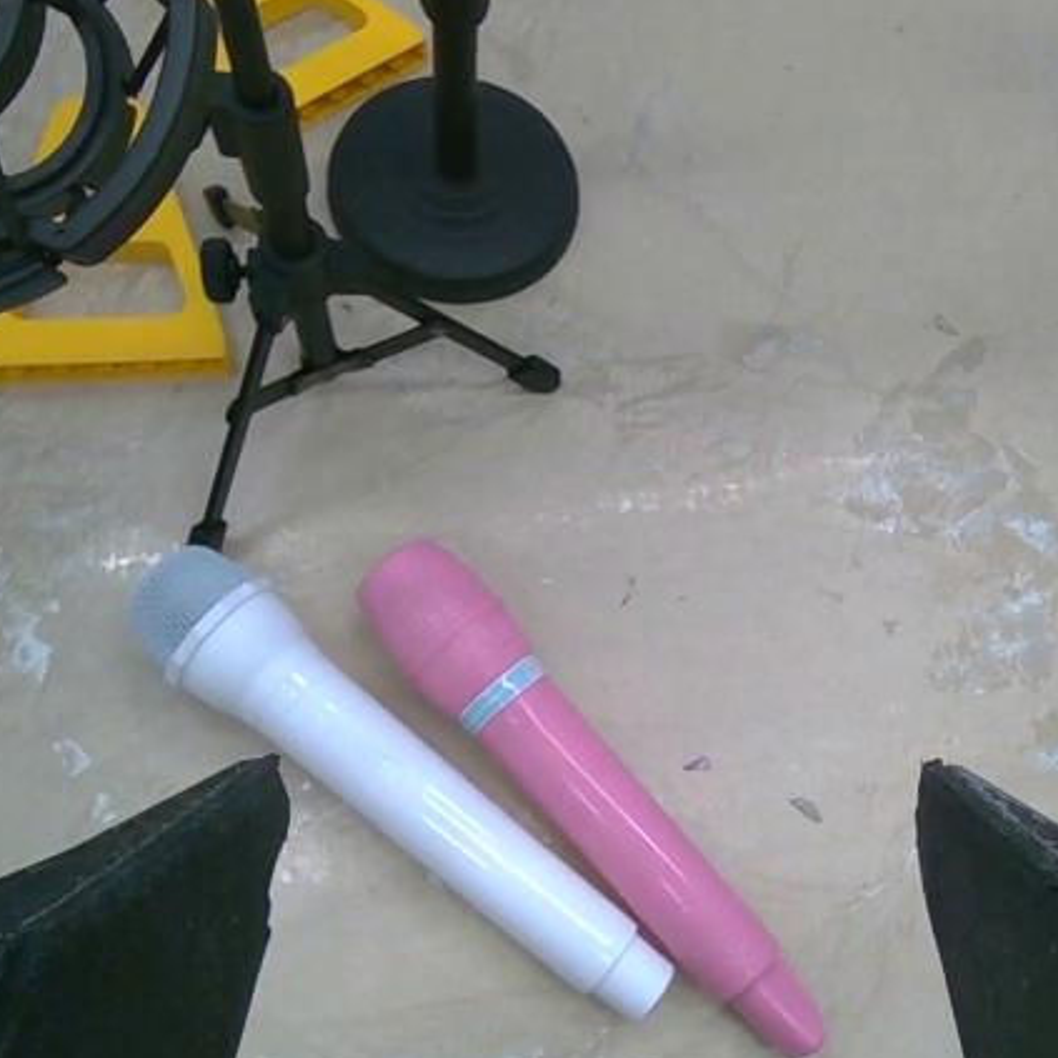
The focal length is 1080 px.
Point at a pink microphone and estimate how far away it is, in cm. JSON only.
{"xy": [446, 629], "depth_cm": 38.3}
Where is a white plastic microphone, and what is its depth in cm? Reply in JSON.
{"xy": [233, 649], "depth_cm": 36.6}
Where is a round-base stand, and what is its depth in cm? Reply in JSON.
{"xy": [461, 241], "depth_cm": 45.7}
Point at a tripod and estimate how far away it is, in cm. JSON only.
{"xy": [301, 268], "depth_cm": 35.3}
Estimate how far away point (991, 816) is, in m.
0.12
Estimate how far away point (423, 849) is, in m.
0.37
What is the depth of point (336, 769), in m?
0.37
